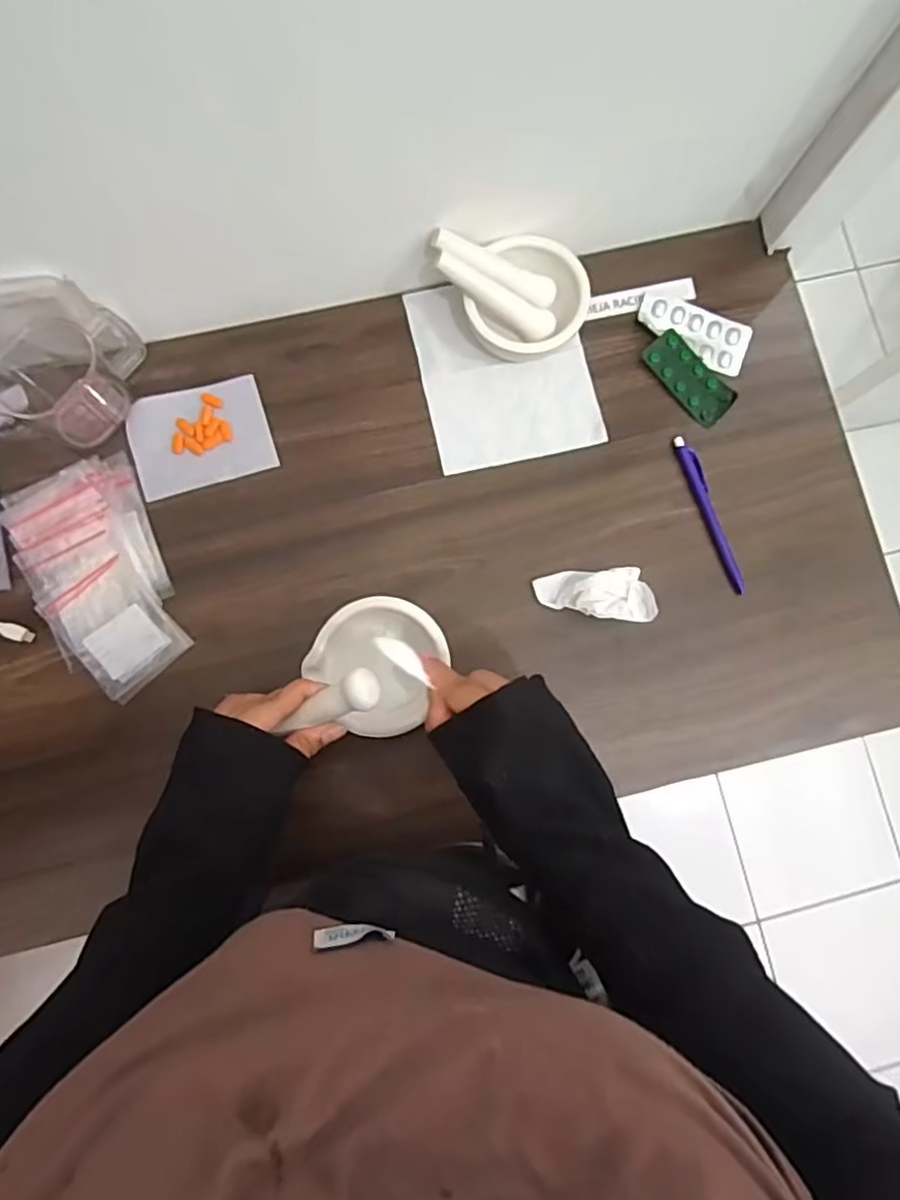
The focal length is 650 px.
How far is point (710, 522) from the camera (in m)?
0.532
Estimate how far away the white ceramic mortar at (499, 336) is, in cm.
53.5
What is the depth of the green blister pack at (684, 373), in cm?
54.7
